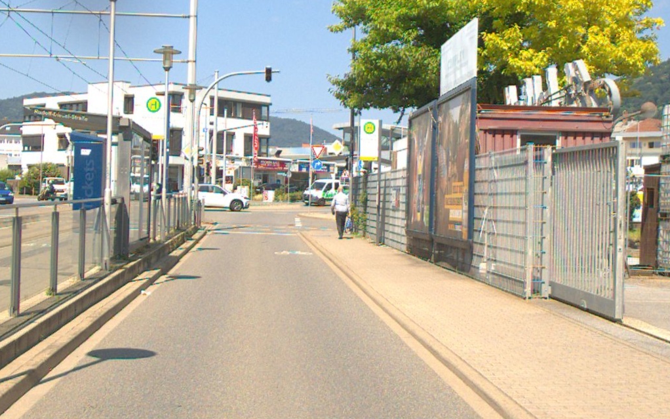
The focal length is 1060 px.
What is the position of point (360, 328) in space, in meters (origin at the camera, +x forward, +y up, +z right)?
(12.13, -1.29, 0.29)

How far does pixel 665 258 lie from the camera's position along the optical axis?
22354 mm

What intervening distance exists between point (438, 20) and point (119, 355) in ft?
84.1

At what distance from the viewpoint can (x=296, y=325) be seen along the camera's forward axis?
491 inches

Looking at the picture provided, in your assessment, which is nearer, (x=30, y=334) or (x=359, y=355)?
(x=30, y=334)

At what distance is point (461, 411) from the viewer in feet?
25.2

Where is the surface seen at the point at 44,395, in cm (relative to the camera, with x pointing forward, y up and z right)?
(790, -134, -218)

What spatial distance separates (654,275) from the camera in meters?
21.0

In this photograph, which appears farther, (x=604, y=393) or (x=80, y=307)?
(x=80, y=307)

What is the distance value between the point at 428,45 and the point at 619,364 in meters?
24.9

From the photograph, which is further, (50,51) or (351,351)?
(50,51)

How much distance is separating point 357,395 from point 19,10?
32.6 metres

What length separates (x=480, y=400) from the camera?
8037mm

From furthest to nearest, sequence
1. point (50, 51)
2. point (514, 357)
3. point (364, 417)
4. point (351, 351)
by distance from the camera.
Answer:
point (50, 51) > point (351, 351) > point (514, 357) > point (364, 417)

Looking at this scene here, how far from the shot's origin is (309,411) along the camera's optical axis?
7.52 meters

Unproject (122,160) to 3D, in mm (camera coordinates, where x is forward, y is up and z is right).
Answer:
(18159, 801, -3675)

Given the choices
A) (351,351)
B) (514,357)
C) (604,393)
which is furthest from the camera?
(351,351)

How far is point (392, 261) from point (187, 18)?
725 inches

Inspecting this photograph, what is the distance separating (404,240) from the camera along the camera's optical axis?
27.4 meters

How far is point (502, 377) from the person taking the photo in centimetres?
869

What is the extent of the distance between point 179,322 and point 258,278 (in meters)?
6.41

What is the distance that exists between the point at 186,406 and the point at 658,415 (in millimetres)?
3274

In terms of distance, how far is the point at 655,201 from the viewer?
23.7 m
